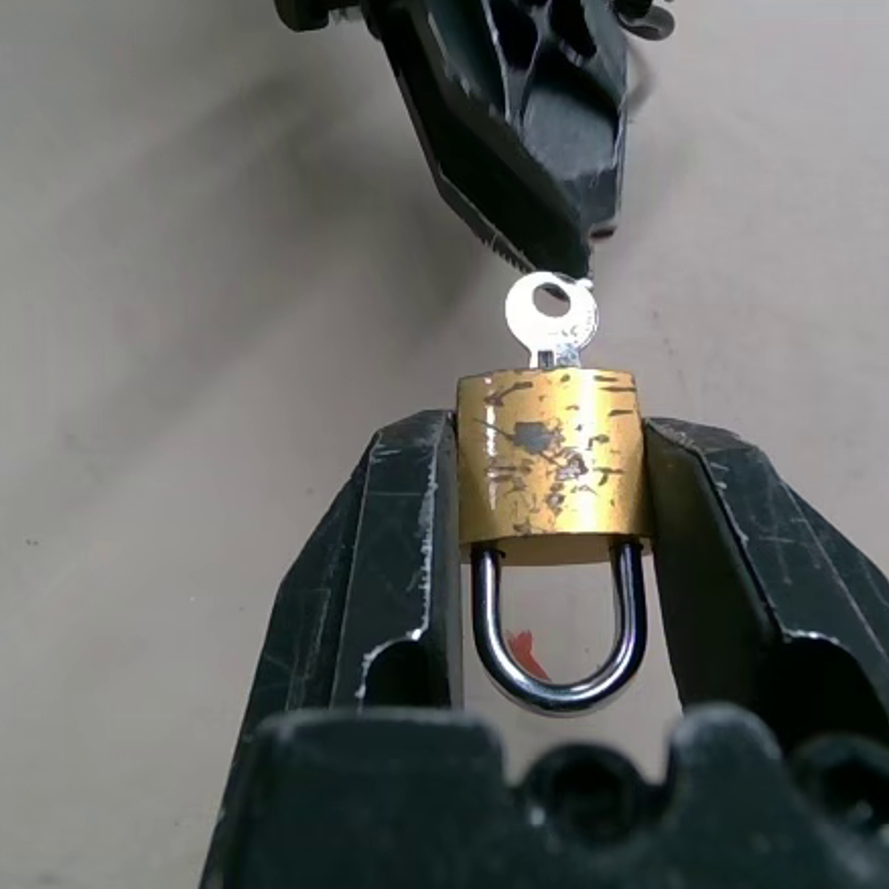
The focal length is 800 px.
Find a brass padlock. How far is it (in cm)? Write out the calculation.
Pixel: (551, 431)
Endpoints: (548, 274), (558, 712)
Size in the image = √((558 − 548)² + (712 − 274)²) = 438 px
Real size ≈ 6.0 cm
Depth = focal length × real size ÷ size in the image = 800 × 6.0 ÷ 438 = 11.0 cm
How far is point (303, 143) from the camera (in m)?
0.218
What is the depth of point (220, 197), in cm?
20.0
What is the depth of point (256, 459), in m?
0.164
